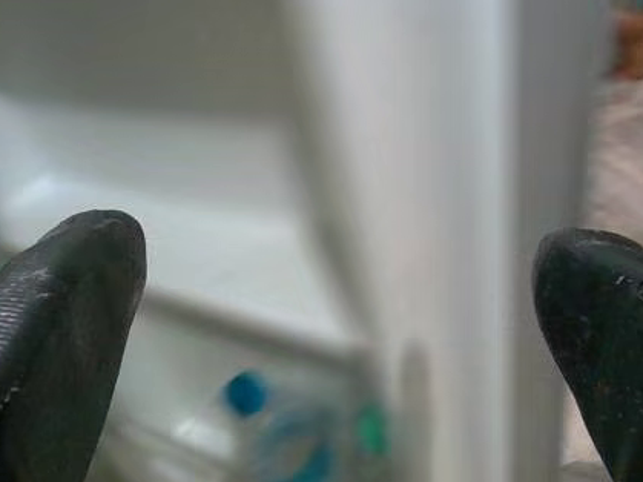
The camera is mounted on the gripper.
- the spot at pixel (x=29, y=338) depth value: 6 cm
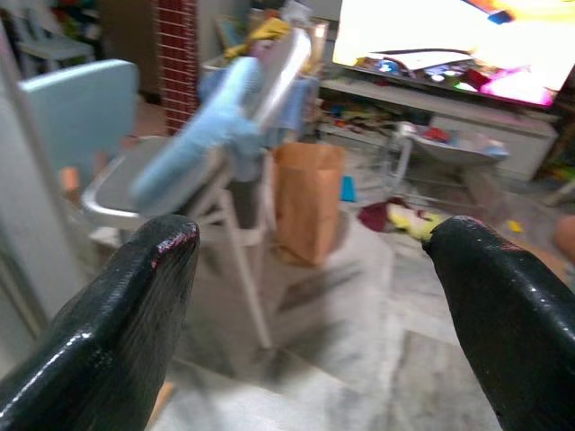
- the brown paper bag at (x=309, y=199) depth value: 111 cm
